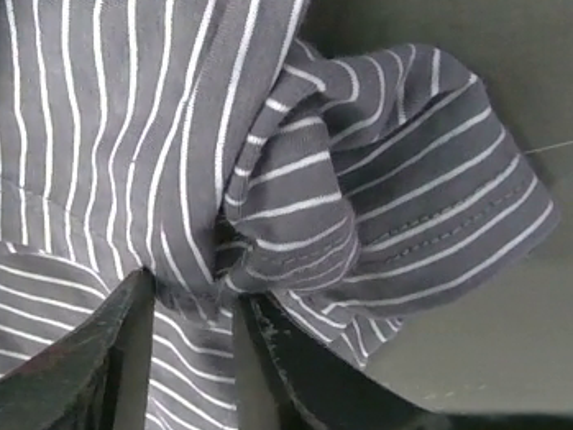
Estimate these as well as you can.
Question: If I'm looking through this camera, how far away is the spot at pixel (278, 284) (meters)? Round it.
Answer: 0.13 m.

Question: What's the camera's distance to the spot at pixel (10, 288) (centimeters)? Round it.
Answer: 16 cm.

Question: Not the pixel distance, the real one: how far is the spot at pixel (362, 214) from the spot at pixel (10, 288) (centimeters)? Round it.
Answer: 9 cm.

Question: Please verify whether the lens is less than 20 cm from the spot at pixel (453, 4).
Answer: Yes.

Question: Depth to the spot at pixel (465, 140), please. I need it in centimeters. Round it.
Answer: 13 cm.

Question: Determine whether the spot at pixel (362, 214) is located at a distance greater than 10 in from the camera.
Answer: No.

